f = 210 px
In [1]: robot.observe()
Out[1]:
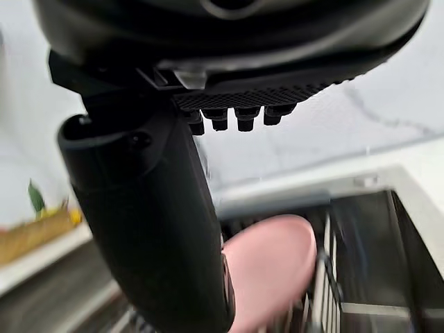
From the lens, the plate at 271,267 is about 0.274 m away.
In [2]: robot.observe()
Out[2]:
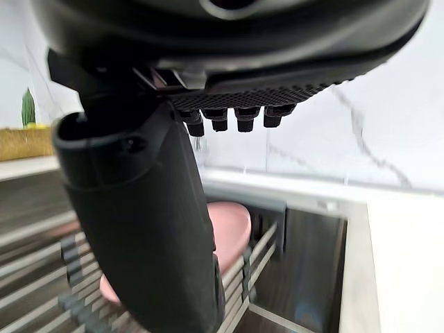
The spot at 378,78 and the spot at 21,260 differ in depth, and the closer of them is the spot at 21,260.
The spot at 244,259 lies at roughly 0.224 m from the camera.
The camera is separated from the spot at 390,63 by 0.345 m.
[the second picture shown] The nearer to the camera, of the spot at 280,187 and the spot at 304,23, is the spot at 304,23.
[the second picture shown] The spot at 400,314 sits 0.171 m from the camera.
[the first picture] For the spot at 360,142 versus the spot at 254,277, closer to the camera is the spot at 254,277.
